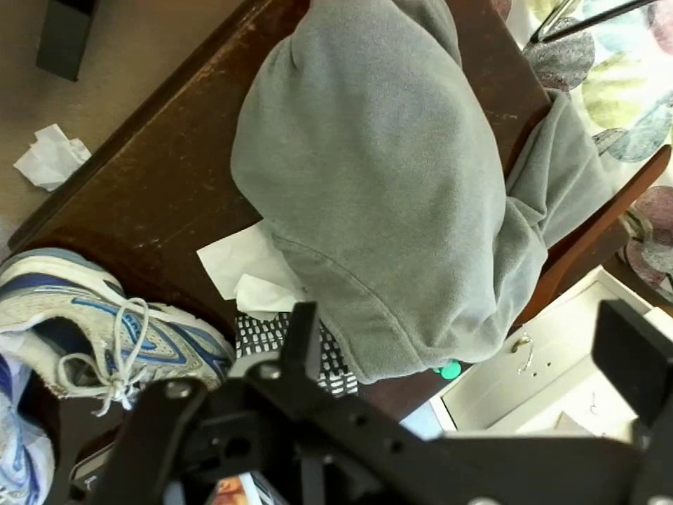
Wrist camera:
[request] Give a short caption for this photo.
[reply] Grey garment and running shoes among clutter
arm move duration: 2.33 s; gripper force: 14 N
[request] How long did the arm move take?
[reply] 2.33 s
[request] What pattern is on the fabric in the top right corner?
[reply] It has rounded, multicoloured shapes on a pale background.
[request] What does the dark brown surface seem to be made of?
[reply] It seems to be made of wood.
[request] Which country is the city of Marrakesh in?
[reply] Marrakesh is in Morocco.
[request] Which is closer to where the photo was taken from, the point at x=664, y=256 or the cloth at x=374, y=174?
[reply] Pretty sure it's the cloth at x=374, y=174.
